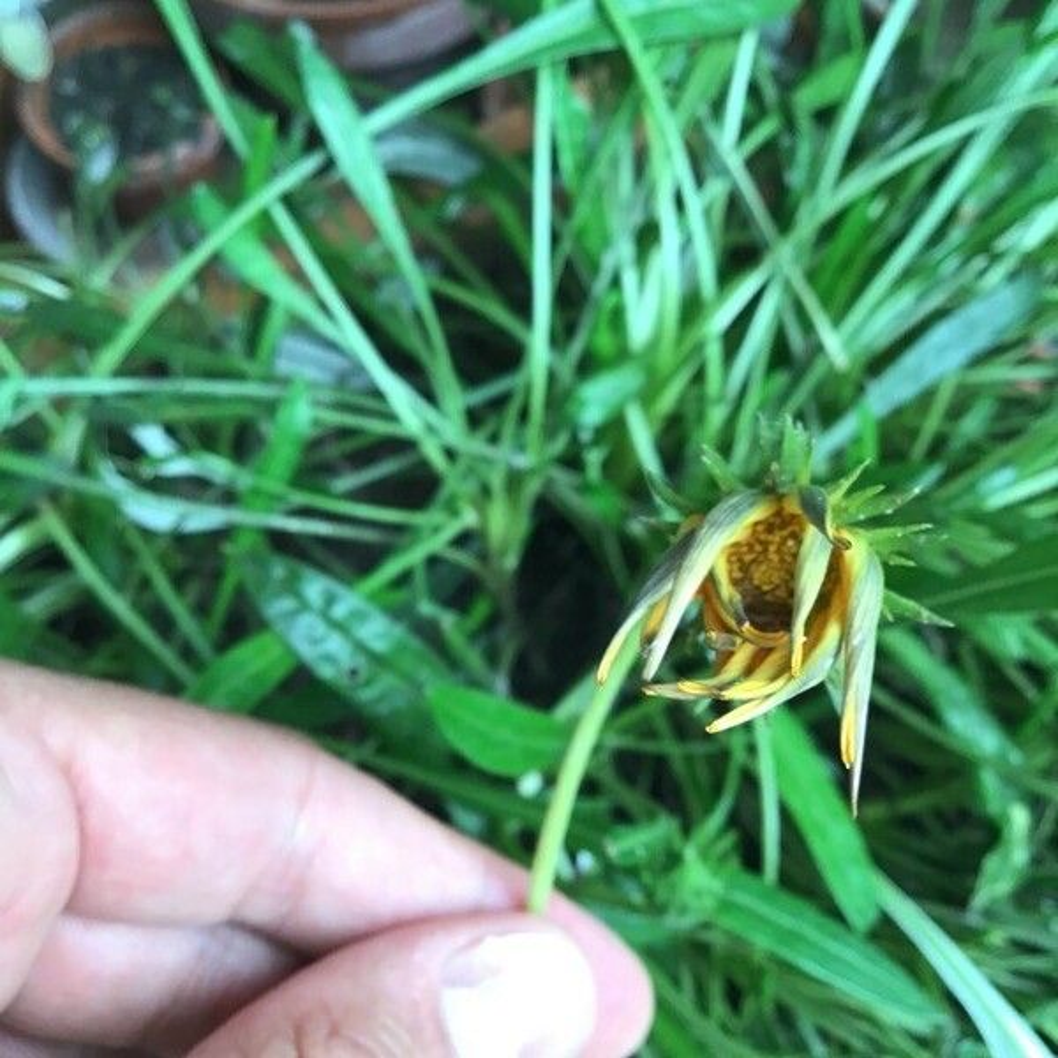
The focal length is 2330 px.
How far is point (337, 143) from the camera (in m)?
0.294
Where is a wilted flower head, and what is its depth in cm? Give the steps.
Position in the image: (767, 609)
Edge pixels: (665, 556), (873, 665)
Size in the image = √((873 − 665)² + (665 − 556)²) = 235 px
Real size ≈ 2.1 cm
Distance = focal length × real size ÷ size in the image = 2330 × 2.1 ÷ 235 = 20.8 cm
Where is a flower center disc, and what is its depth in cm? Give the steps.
Position in the image: (766, 568)
Edge pixels: (759, 628), (774, 512)
Size in the image = √((774 − 759)² + (628 − 512)²) = 117 px
Real size ≈ 1.1 cm
Distance = focal length × real size ÷ size in the image = 2330 × 1.1 ÷ 117 = 21.9 cm
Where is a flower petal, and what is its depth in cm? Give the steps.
Position in the image: (859, 656)
Edge pixels: (852, 812), (863, 540)
Size in the image = √((863 − 852)² + (812 − 540)²) = 272 px
Real size ≈ 2.4 cm
Distance = focal length × real size ÷ size in the image = 2330 × 2.4 ÷ 272 = 20.6 cm
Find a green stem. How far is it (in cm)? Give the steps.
Position in the image: (572, 780)
Edge pixels: (529, 907), (635, 628)
Size in the image = √((635 − 529)² + (907 − 628)²) = 298 px
Real size ≈ 3.1 cm
Distance = focal length × real size ÷ size in the image = 2330 × 3.1 ÷ 298 = 24.2 cm
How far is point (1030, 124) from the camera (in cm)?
29.9
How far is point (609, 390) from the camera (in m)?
0.287
